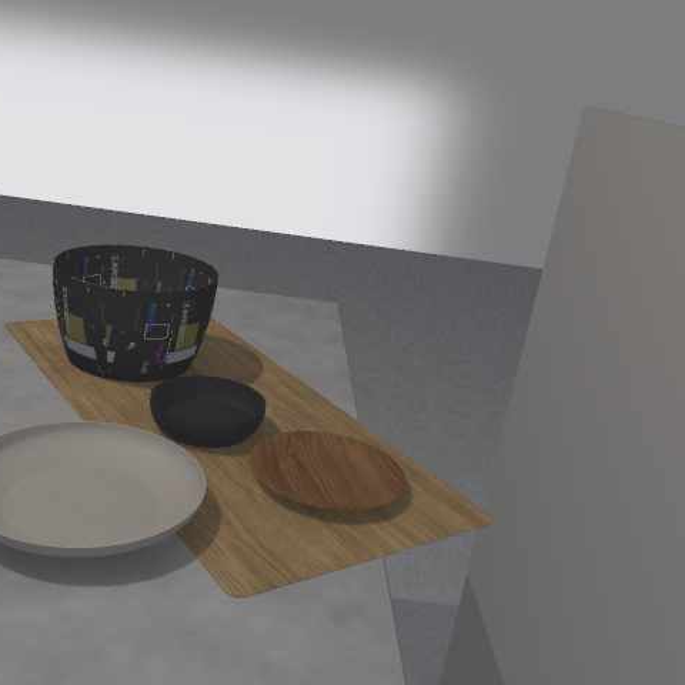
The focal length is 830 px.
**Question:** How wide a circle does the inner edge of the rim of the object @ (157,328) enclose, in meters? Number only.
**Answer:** 0.196

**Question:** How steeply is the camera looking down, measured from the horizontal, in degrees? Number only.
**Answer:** 19

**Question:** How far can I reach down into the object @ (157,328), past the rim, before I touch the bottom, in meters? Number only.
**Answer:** 0.115

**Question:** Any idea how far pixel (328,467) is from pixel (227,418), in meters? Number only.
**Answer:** 0.135

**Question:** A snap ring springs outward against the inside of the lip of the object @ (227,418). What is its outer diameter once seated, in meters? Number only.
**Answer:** 0.122

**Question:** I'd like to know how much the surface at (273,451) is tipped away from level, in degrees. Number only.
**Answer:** 22

